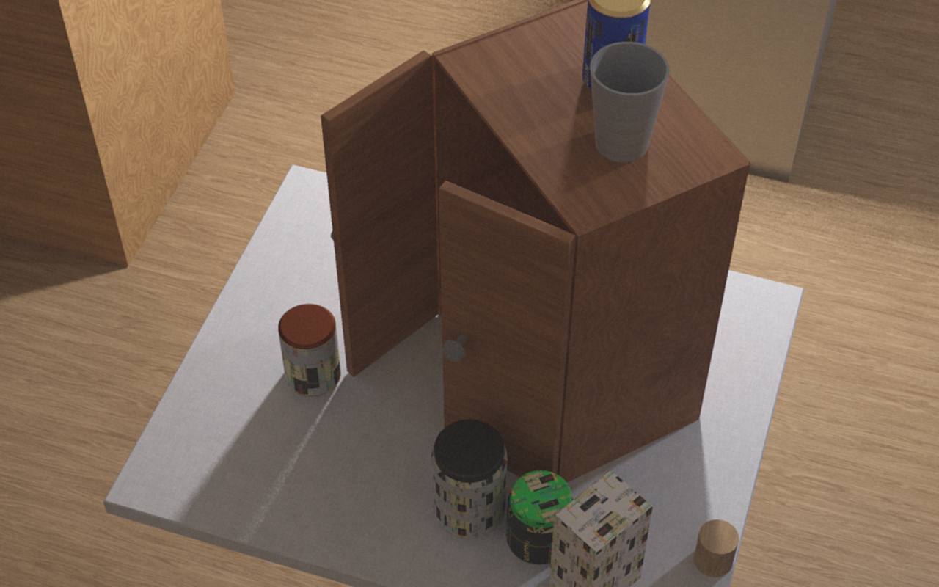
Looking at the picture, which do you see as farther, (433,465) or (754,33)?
(754,33)

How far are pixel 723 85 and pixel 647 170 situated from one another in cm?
142.1

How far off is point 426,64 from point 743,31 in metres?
1.281

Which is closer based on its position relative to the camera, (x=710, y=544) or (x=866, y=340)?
(x=710, y=544)

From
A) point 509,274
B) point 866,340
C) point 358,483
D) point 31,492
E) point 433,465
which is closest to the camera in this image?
point 509,274

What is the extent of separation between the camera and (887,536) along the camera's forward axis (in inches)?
103.00

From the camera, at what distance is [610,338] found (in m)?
1.754

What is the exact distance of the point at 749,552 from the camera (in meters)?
2.596

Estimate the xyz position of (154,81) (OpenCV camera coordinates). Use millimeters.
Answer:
(-591, -397, 2905)

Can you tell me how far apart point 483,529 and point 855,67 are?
1.864 m

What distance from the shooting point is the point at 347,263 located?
1.879 metres

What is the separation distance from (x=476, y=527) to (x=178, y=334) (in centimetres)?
118.1

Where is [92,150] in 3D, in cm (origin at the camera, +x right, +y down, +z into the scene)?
(-67.2, -25.4, 275.7)

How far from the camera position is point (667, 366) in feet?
6.125

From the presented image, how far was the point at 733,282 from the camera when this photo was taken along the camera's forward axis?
84.89 inches

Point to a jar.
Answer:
(469, 478)

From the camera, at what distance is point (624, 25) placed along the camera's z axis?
1.627 meters

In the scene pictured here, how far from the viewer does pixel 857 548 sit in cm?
260.1
